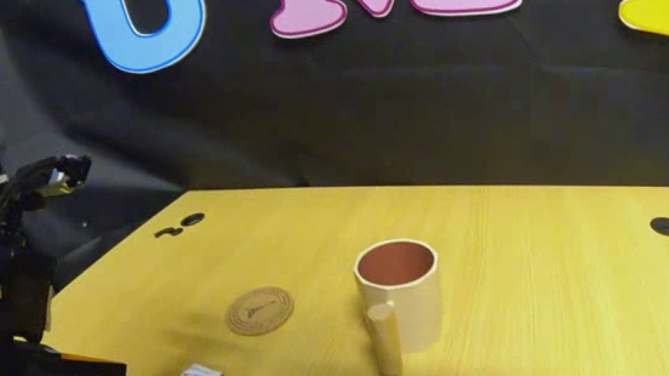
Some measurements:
If this image were shown on a transparent display and viewed from its back, is the toothpaste tube near (200, 375) to the right or left of the cup near (400, 263)?
A: left
B: right
=> B
Ignoring the half of the frame that the toothpaste tube near (200, 375) is missing from, which half remains to look at, left or right?
A: right
B: left
=> B
